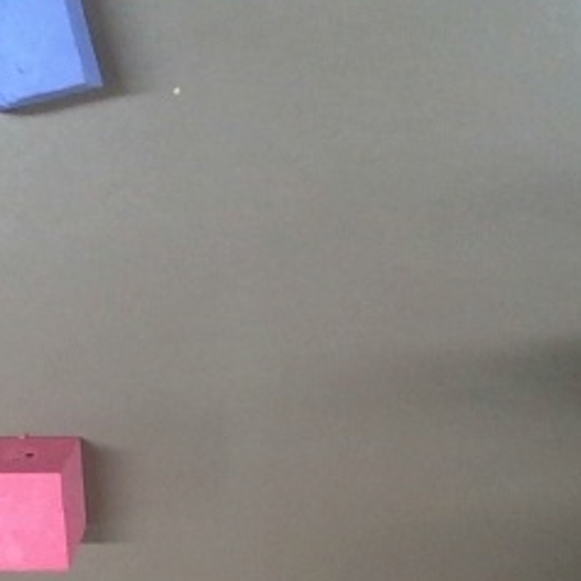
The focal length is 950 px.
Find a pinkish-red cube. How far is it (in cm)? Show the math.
Location: (18, 484)
Opposite edges: (19, 437), (19, 569)
Size in the image = 569 − 437 = 132 px
Real size ≈ 7.8 cm
Depth = focal length × real size ÷ size in the image = 950 × 7.8 ÷ 132 = 56.1 cm
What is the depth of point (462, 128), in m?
0.511
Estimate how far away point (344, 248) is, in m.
0.532
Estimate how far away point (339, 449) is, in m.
0.566
